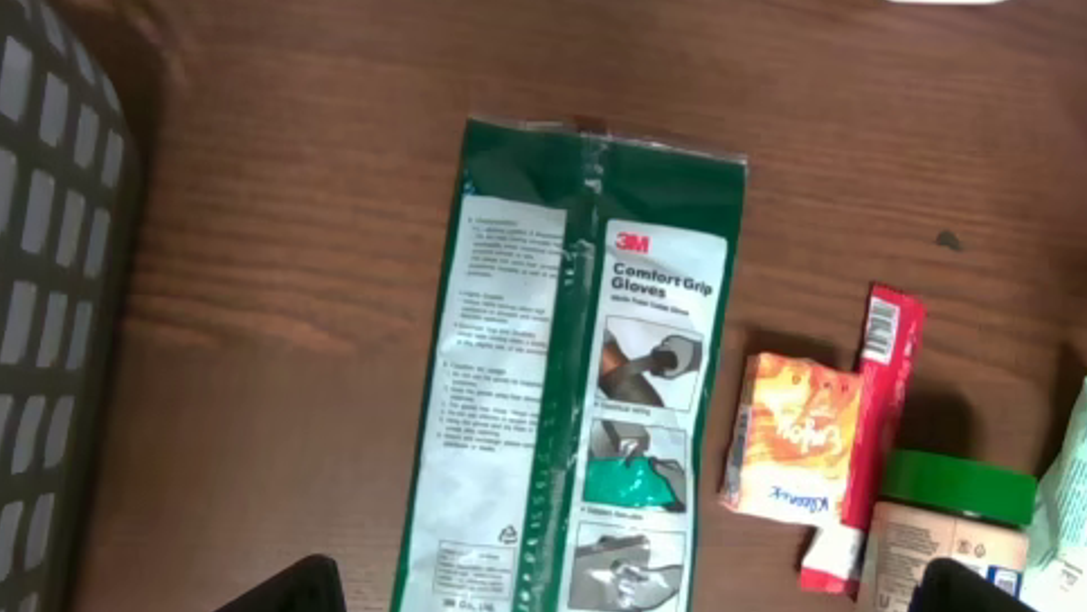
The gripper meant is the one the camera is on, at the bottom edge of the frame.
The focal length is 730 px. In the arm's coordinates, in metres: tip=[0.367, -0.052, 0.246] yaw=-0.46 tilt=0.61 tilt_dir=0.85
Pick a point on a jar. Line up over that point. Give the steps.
Jar: at (955, 509)
Going straight down, the gripper lands at: (524, 485)
Error right in the image ≈ 0.179 m
Error up in the image ≈ -0.008 m
Image right, in the arm's axes = (cos(yaw), sin(yaw)) = (cos(-0.46), sin(-0.46)) = (0.896, -0.444)
Image up, in the arm's axes = (-sin(yaw), cos(yaw)) = (0.444, 0.896)
Move = error right · image right + error up · image up = 0.179 · (0.896, -0.444) + (-0.008) · (0.444, 0.896) = (0.157, -0.087) m
New position = tip + move = (0.367, -0.052) + (0.157, -0.087) = (0.524, -0.139) m
Length of the move = √(0.157² + (-0.087)²) = 0.179 m
Lined up before the move (within 0.02 m)? 0.179 ≥ 0.02, so no
